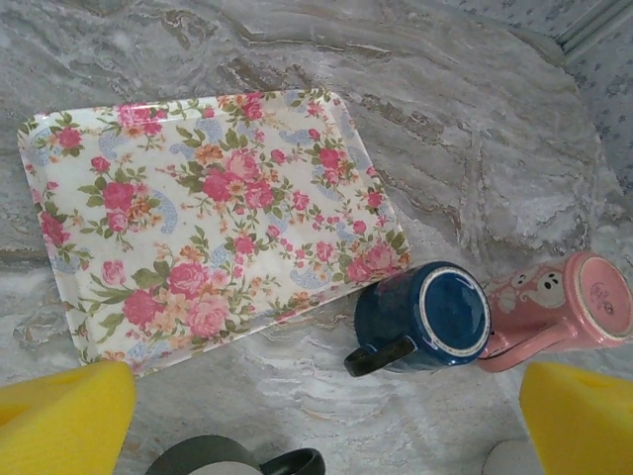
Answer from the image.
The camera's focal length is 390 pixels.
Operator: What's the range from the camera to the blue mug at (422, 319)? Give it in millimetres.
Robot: It's 287 mm away.
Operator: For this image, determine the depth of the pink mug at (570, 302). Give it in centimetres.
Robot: Looks like 32.1 cm.
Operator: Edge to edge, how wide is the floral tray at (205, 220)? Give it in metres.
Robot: Somewhere near 0.294 m.
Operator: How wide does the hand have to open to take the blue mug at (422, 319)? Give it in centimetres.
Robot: 11.4 cm wide.
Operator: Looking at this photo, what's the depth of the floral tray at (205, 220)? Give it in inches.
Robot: Somewhere near 12.9 in.
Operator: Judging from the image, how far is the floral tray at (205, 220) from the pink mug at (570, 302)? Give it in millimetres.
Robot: 314 mm or so.
